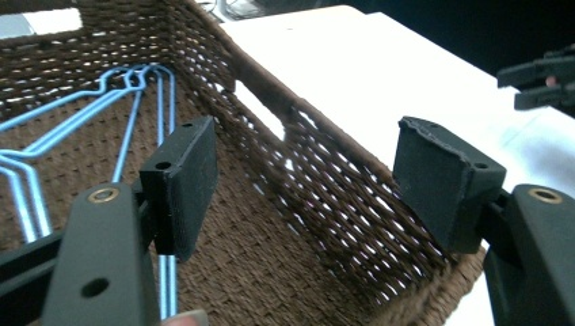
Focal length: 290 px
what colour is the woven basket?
dark brown
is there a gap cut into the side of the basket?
yes, there is
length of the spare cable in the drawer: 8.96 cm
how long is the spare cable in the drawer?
the spare cable in the drawer is 8.96 cm long.
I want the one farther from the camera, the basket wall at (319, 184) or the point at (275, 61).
The point at (275, 61) is deeper.
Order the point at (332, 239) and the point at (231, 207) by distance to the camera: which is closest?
The point at (332, 239), it seems.
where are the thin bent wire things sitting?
they're inside the woven basket.
